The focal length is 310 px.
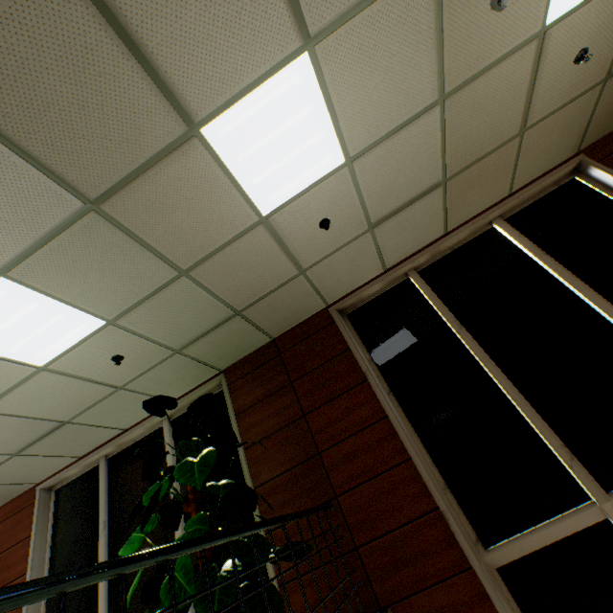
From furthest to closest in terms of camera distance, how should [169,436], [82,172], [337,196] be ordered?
[169,436], [337,196], [82,172]

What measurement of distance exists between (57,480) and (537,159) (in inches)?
354

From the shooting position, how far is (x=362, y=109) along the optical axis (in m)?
2.63

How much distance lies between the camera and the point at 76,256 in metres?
2.64

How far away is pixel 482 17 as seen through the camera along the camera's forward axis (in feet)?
8.02

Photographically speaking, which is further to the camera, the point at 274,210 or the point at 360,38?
the point at 274,210

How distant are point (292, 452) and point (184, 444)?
142 cm

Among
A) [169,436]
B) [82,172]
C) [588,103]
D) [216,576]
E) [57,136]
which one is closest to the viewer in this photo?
[57,136]

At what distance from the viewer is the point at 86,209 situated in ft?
7.90

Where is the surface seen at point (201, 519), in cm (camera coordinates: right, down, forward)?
(-92, 186, 268)

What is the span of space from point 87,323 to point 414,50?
393 cm

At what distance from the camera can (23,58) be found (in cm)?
170

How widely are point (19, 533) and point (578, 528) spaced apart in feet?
25.7

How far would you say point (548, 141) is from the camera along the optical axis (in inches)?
150

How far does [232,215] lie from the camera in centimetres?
292

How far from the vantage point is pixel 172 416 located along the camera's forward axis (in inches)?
203

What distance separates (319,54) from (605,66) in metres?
3.37

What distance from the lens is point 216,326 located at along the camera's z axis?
408 cm

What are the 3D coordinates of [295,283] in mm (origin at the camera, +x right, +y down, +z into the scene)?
(-144, -307, 4008)

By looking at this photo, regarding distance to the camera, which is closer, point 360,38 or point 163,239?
point 360,38

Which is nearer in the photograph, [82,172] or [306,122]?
[82,172]

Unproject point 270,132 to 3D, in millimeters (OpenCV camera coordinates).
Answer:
(-292, -1411, 2488)

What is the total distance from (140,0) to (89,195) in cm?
129
